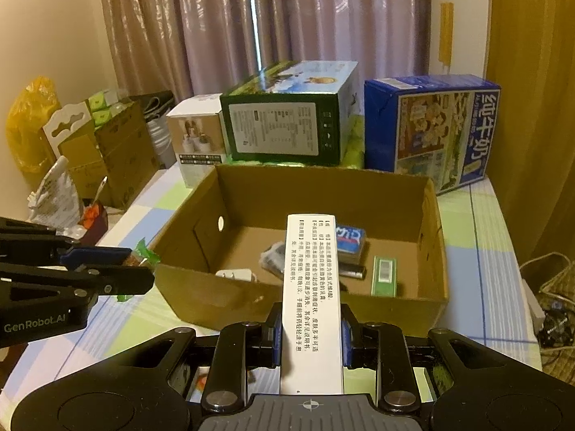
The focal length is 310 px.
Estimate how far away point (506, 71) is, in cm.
46.5
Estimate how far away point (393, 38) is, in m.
1.08
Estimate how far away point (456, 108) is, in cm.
44.7
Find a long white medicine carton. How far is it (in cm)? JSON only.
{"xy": [311, 290], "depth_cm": 11.9}
